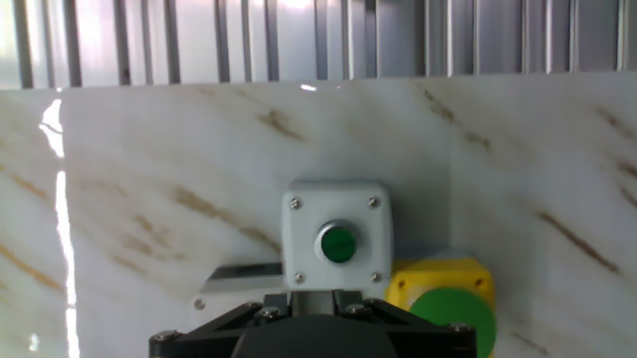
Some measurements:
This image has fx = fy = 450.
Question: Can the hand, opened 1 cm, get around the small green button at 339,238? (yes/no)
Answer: No

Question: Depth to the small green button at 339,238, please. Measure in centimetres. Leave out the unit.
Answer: 30.0

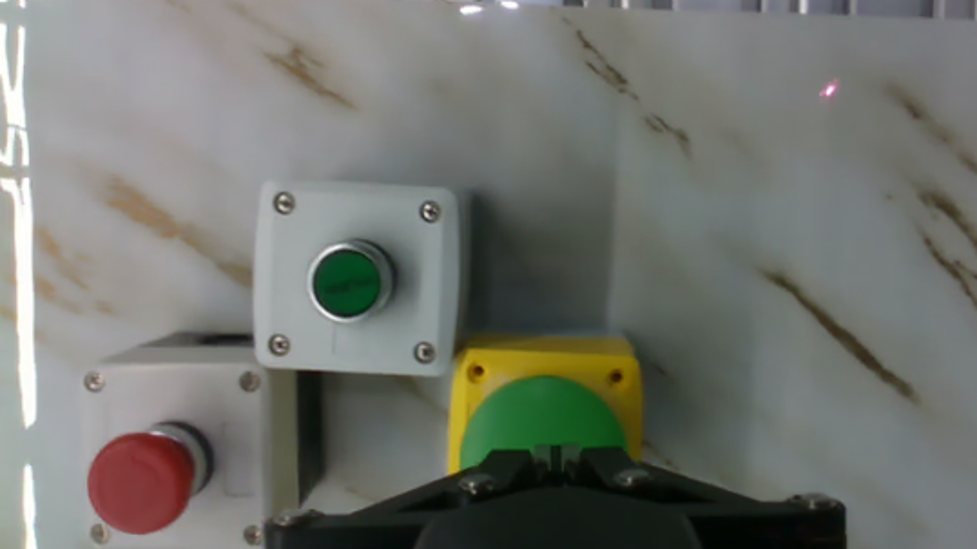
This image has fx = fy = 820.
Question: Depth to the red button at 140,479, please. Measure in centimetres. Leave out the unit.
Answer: 27.5

